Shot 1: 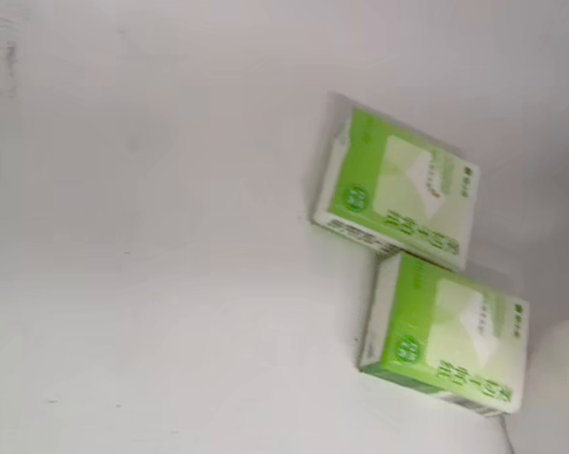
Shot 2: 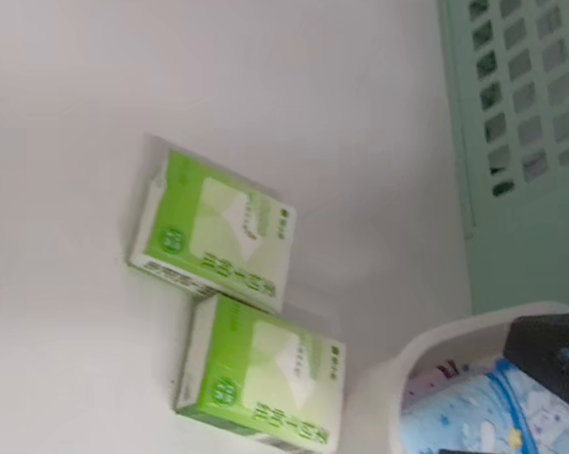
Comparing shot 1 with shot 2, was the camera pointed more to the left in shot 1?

Yes.

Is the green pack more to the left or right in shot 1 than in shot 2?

Right.

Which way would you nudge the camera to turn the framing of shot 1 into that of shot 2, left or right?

Right.

